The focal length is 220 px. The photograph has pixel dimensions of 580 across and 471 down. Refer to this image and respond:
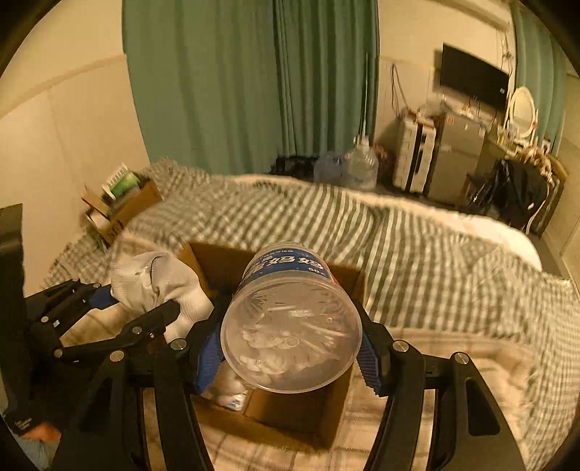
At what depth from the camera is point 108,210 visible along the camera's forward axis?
16.94 inches

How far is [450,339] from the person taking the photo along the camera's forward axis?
8.04 inches

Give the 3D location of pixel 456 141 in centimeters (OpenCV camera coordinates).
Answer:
(130.1, -79.6, 125.0)

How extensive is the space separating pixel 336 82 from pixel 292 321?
2201 mm

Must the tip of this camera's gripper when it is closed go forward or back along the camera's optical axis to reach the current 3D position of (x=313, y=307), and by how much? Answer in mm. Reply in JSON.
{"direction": "back", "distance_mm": 32}

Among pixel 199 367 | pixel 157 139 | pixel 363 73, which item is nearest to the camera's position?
pixel 199 367

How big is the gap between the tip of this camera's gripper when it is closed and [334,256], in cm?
24.4

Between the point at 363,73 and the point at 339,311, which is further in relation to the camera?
the point at 363,73

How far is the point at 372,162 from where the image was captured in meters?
1.457

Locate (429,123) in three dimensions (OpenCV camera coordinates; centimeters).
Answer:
(106.4, -90.9, 127.9)

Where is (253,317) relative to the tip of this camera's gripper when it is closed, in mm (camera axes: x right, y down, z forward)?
(-18, -3, -32)

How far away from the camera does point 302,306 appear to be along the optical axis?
0.320 ft

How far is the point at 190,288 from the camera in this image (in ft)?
0.450

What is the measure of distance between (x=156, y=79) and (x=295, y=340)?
1117mm

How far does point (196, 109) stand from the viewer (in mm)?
960

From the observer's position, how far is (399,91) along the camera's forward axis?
1.472 m

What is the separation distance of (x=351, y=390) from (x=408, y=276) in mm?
180

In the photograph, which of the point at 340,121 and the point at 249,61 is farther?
the point at 340,121

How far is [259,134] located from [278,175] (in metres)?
0.415

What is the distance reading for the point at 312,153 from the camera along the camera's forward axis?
2221mm

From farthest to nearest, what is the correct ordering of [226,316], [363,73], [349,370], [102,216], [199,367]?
1. [363,73]
2. [102,216]
3. [349,370]
4. [226,316]
5. [199,367]

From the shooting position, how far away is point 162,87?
2.315ft

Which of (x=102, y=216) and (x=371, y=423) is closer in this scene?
(x=371, y=423)

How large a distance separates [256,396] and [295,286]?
21.8cm

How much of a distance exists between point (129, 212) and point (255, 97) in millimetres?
1486

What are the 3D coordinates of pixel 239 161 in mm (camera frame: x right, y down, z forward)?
(-365, -589, 1522)

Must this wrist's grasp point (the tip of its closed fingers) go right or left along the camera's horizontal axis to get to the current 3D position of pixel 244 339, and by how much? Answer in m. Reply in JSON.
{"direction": "left", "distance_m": 0.023}
